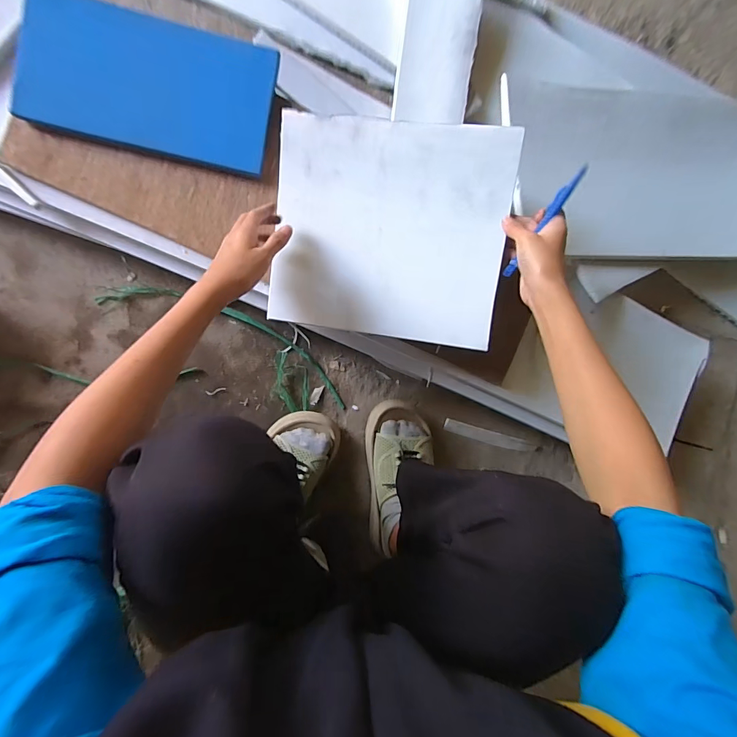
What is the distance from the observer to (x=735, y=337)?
0.709 metres

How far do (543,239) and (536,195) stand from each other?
0.563 feet

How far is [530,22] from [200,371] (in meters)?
0.718

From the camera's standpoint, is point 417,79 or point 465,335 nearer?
point 465,335

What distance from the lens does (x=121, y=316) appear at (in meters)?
0.578

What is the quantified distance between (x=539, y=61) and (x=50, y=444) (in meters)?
0.736

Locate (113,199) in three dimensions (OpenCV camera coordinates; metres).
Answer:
(-0.315, -0.209, 0.488)

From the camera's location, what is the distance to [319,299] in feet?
1.679

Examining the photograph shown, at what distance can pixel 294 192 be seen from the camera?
1.621 feet

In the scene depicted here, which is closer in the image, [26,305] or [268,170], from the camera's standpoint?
[268,170]

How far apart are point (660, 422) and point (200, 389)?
70.5 cm

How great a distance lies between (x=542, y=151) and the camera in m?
0.568

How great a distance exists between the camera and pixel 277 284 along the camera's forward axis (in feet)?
1.671

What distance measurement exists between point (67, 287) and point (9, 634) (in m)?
0.514

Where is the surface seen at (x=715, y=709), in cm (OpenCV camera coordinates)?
(16.6, 16.3, 18.9)

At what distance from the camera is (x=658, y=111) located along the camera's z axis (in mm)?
607

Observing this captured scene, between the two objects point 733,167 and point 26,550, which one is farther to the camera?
point 733,167

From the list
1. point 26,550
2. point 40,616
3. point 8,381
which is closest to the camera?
point 40,616

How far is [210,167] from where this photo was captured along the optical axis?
0.502 meters

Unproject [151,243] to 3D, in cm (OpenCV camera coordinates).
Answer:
(-28.1, -16.2, 51.1)

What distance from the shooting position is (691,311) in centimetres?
74.5

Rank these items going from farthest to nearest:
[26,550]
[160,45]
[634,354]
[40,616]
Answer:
[634,354] → [160,45] → [26,550] → [40,616]

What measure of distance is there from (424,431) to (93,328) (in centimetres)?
51.1
